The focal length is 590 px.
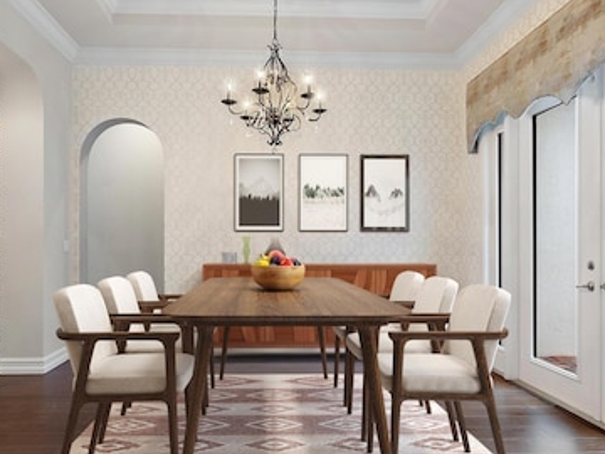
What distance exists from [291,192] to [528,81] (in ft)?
7.87

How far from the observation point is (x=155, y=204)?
7.81m

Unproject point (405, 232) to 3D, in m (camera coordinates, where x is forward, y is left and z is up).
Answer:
(5.82, -1.01, -0.06)

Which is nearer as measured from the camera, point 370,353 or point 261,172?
point 370,353

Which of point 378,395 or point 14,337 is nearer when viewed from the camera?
point 378,395

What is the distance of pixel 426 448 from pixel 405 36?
3.67 meters

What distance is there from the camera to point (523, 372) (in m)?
4.38

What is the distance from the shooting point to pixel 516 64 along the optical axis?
4.35 m

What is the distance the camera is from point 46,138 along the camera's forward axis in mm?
4859

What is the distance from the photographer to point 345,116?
228 inches

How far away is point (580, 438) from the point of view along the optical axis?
10.5 feet

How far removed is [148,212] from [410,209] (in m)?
3.70

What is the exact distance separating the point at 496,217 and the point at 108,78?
12.4ft

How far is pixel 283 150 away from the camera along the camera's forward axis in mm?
5735

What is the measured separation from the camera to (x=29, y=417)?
3464 millimetres

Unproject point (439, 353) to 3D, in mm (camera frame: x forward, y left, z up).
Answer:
(2986, -692, -646)

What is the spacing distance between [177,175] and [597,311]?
3795 millimetres

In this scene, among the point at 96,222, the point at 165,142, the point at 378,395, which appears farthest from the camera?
the point at 96,222

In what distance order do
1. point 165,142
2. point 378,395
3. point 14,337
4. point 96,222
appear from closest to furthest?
point 378,395
point 14,337
point 165,142
point 96,222

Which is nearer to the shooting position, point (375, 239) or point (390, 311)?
point (390, 311)

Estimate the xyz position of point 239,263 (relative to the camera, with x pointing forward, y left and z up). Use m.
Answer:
(5.55, 0.60, -0.35)

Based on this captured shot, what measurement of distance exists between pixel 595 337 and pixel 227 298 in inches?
84.9

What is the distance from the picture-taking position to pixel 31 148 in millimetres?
4788
